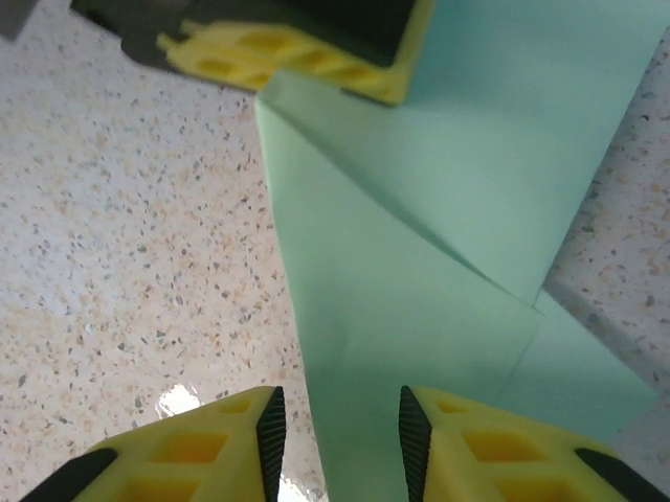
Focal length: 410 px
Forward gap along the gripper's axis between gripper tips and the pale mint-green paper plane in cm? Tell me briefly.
Around 5.5 cm forward.
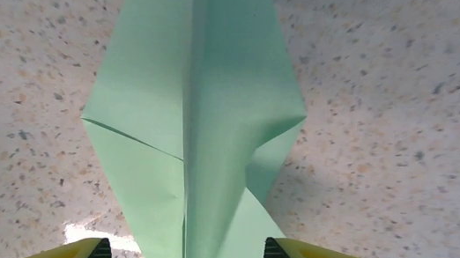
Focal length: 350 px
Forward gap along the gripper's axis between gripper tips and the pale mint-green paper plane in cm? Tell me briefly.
Around 8.0 cm forward.
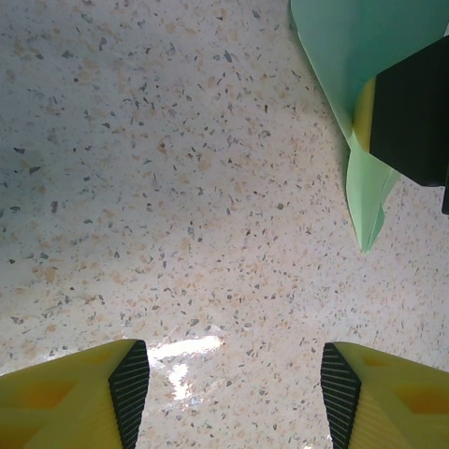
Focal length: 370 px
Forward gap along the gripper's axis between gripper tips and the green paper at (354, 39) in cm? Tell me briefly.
Around 16.0 cm forward.
